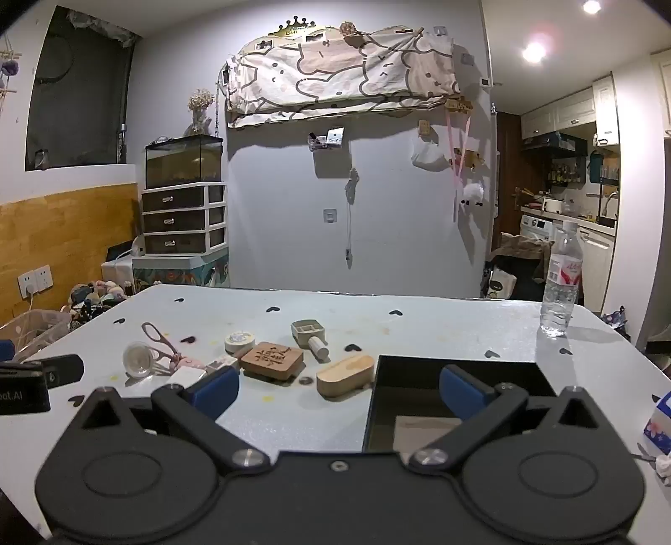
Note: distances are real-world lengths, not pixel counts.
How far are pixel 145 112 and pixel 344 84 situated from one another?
1.030 meters

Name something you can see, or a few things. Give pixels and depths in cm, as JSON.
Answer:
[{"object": "box", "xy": [412, 393], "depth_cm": 35.6}, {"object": "bottle", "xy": [560, 282], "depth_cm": 48.5}]

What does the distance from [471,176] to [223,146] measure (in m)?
1.059

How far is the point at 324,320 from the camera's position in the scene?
0.603 meters

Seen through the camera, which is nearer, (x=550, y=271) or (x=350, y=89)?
(x=550, y=271)

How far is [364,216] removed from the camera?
48.82 inches

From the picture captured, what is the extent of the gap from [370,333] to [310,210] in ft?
2.753

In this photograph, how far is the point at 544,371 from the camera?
40.8 centimetres

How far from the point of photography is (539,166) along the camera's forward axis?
278.9 cm

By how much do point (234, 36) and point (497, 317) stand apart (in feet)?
5.067

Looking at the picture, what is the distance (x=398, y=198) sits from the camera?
3.928 feet

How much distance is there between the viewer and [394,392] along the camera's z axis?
36.0 centimetres

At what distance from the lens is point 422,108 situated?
103.7 cm

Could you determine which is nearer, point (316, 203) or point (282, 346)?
point (282, 346)

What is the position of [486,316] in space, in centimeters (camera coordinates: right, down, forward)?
(30.5, 5.5, 61.1)

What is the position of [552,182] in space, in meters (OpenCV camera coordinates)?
(2.337, -1.202, 2.732)

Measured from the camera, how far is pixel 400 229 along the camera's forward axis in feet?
4.050

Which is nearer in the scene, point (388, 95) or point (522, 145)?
point (388, 95)
